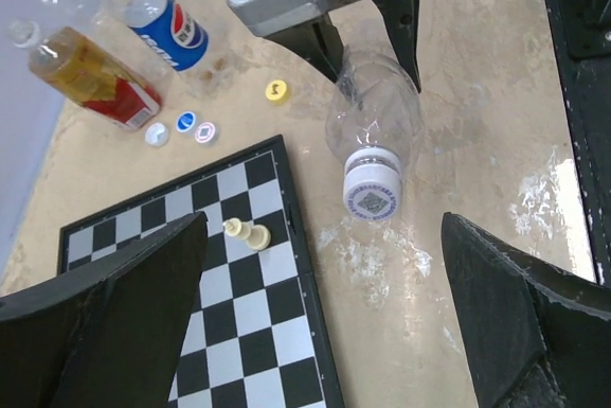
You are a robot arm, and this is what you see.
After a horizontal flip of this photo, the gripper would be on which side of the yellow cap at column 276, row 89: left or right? left
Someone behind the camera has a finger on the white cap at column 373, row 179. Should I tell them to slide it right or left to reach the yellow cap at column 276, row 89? left
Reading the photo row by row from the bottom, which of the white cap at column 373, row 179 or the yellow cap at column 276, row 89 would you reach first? the white cap
